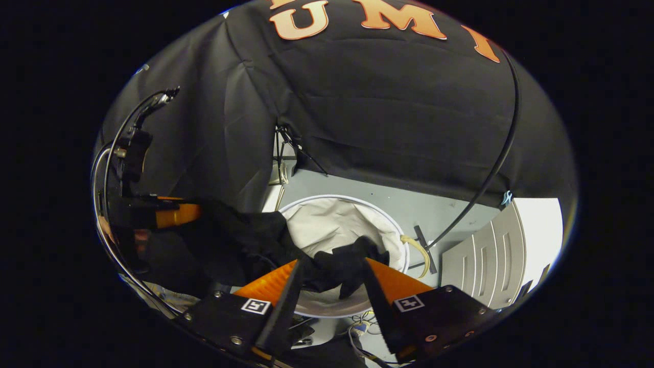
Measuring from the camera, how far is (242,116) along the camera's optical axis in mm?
746

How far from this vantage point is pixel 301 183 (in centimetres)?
99.1

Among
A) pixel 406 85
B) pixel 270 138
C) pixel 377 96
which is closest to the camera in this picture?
pixel 406 85

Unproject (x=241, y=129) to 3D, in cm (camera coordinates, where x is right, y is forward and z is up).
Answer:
(-47.6, 76.1, 36.6)

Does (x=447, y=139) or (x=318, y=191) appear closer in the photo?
(x=447, y=139)

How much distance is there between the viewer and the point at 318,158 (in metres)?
0.96

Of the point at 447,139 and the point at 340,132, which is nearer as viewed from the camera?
the point at 447,139

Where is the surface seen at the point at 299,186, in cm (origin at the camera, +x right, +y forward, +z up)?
(-17.2, 97.9, 1.2)

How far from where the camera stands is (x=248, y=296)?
0.247 ft

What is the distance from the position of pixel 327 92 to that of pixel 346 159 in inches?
16.93

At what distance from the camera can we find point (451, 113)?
0.49 m

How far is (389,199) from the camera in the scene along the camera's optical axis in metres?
0.83

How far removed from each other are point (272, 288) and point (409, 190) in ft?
2.94

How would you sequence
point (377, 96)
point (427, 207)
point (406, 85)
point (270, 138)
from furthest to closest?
point (270, 138) → point (427, 207) → point (377, 96) → point (406, 85)

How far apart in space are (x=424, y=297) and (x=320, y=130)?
899mm

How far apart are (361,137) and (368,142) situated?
4.5cm

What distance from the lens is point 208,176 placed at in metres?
0.69

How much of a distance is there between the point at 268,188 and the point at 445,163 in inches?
41.06

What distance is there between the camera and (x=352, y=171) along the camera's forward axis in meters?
0.94

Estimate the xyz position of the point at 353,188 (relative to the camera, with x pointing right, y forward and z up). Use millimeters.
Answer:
(144, 907, -6)

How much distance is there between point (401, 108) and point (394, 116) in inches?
2.18

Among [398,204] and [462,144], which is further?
[398,204]

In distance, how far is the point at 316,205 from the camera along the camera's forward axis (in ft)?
1.41
